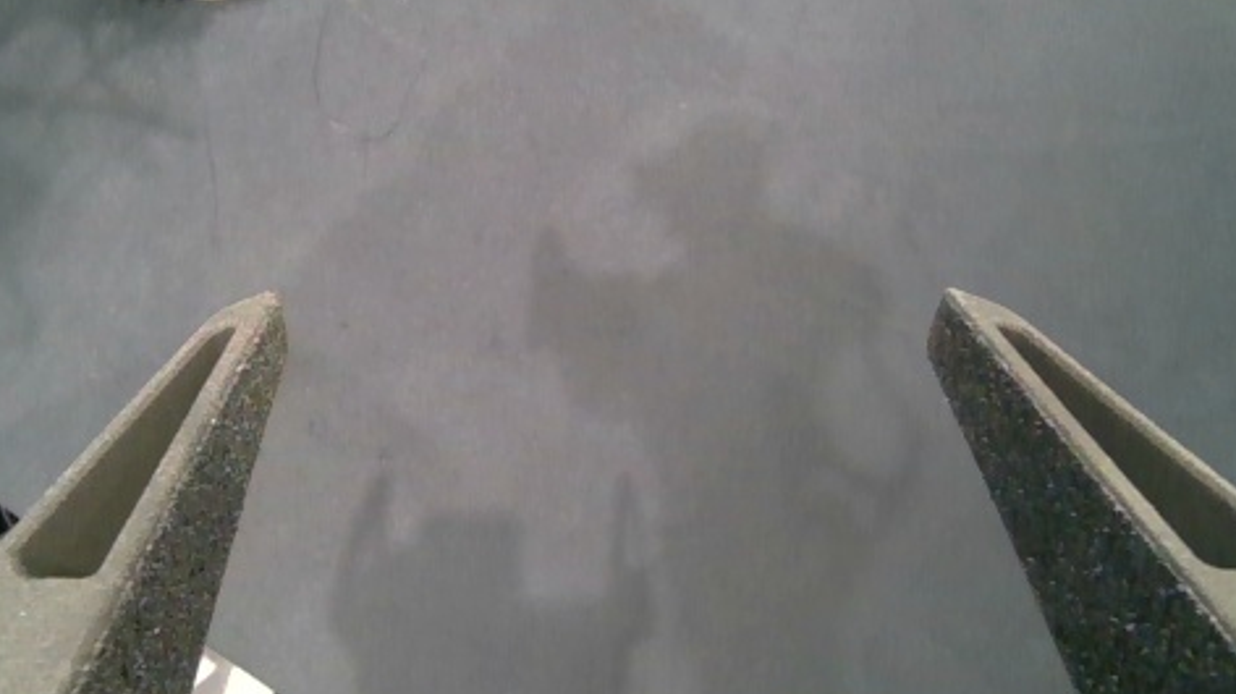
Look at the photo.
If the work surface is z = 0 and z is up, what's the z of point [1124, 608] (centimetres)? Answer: It's 28.3 cm up.
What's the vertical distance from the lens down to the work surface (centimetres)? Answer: It's 36.5 cm up.
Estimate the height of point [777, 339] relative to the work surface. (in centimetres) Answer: It's 0.0 cm up.
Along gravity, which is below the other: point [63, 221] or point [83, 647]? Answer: Point [63, 221] is lower.
